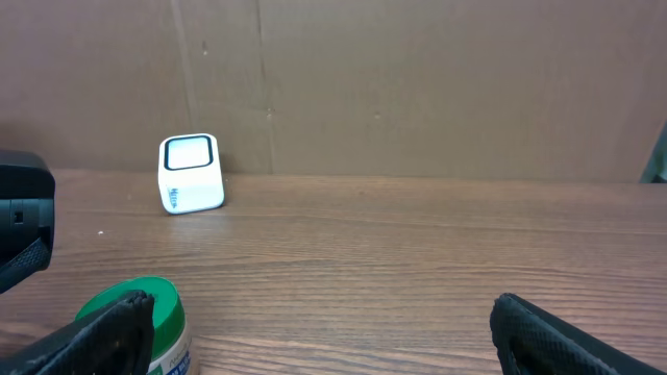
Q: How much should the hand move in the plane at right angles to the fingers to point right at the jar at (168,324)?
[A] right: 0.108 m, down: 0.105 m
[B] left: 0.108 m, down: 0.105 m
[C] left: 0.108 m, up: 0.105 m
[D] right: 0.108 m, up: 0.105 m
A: [B]
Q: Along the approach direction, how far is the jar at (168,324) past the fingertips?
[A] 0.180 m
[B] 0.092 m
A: [B]
